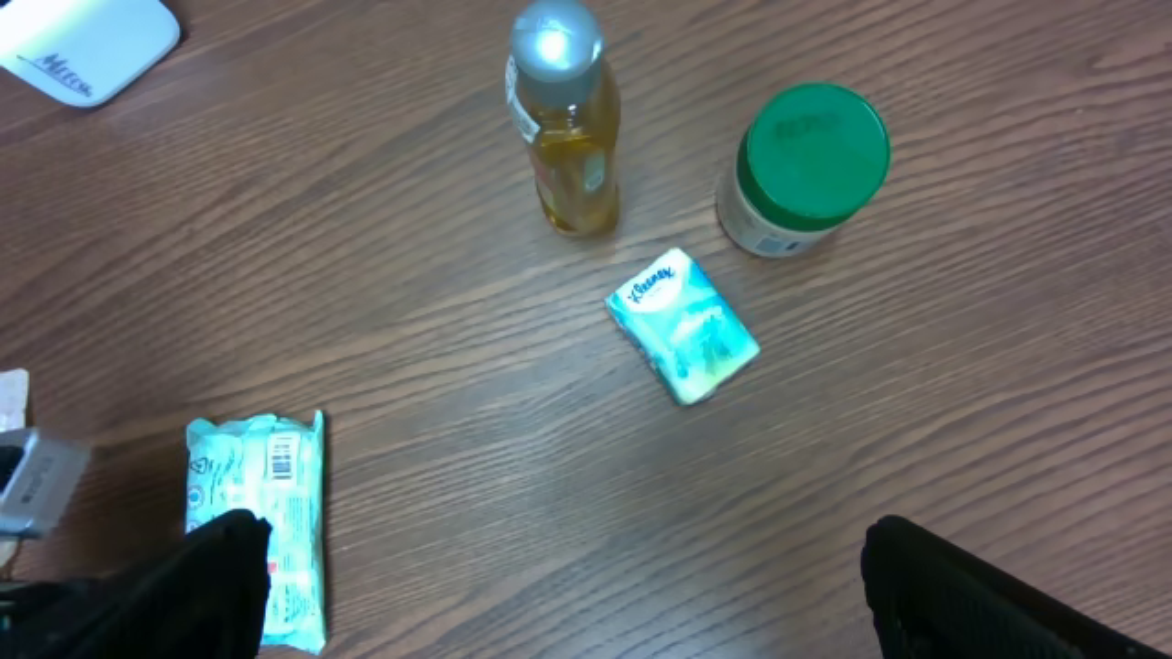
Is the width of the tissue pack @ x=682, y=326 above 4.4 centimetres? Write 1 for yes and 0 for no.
1
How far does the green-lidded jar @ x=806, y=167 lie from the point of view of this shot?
10.6 inches.
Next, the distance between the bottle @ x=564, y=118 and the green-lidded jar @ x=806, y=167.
4.7 inches.
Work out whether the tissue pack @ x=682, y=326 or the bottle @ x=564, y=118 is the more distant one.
The tissue pack.
